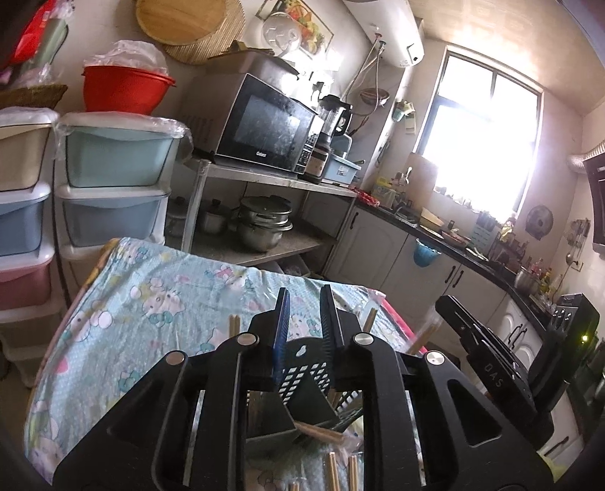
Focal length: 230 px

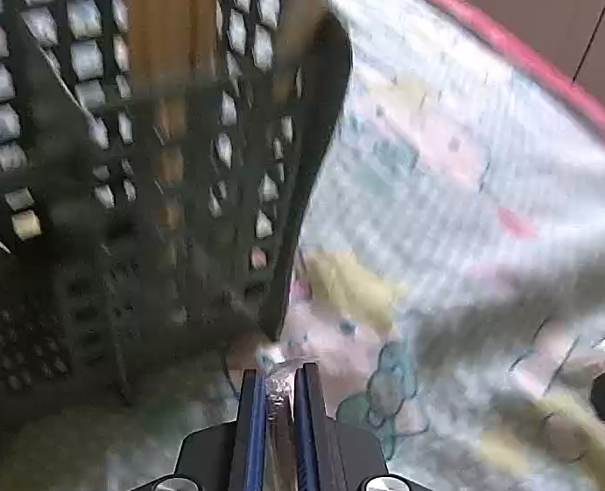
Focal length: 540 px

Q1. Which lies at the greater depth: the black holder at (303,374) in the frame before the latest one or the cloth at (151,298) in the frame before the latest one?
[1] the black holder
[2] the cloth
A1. [2] the cloth

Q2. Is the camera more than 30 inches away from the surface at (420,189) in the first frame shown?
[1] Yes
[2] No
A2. [1] Yes

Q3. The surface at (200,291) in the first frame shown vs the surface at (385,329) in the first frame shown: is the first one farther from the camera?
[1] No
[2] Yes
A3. [1] No

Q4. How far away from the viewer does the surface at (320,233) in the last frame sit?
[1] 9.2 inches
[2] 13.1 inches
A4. [1] 9.2 inches

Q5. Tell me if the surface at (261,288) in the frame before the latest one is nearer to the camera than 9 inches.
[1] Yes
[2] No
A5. [2] No

